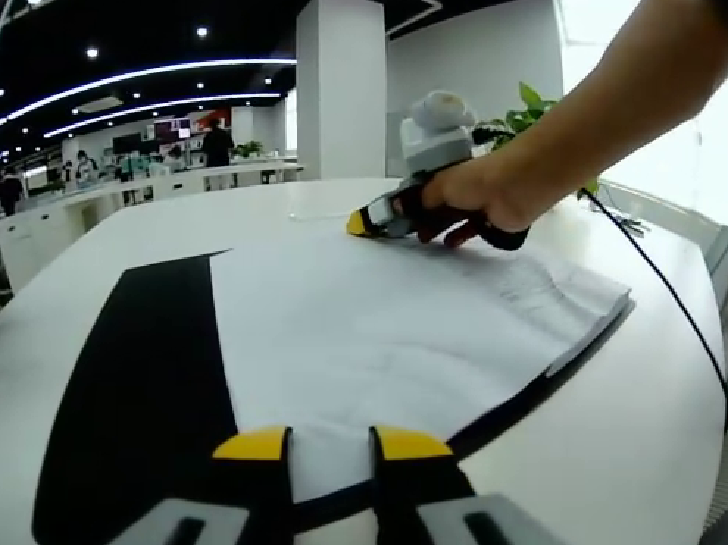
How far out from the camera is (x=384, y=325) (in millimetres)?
193

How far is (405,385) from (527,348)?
82mm

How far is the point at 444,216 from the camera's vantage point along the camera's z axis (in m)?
0.30

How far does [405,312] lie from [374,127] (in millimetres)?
3017

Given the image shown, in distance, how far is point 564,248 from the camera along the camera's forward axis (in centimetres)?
40.4

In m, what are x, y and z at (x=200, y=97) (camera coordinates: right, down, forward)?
(-3.250, -3.723, 5.031)

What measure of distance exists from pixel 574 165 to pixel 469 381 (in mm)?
172

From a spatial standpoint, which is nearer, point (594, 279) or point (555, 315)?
point (555, 315)

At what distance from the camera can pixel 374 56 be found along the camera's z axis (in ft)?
8.33

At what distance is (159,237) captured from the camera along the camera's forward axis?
16.01 inches

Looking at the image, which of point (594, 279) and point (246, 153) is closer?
point (594, 279)

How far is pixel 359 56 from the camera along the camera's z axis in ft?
8.12

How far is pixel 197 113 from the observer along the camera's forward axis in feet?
17.70

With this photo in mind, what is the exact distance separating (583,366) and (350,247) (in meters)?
0.25

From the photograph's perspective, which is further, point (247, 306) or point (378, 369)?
point (247, 306)

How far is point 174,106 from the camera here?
195.55 inches

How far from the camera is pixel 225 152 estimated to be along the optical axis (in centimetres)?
388.3

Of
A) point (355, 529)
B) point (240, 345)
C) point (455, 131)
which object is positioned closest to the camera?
point (355, 529)

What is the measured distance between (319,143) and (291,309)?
2.72 metres

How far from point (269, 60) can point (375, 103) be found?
2.75 m

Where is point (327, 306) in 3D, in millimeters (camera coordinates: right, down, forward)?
(-26, 24, 217)

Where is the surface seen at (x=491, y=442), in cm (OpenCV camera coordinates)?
(5.9, 7.4, 11.5)

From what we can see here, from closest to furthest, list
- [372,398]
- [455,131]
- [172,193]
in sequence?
[372,398]
[455,131]
[172,193]
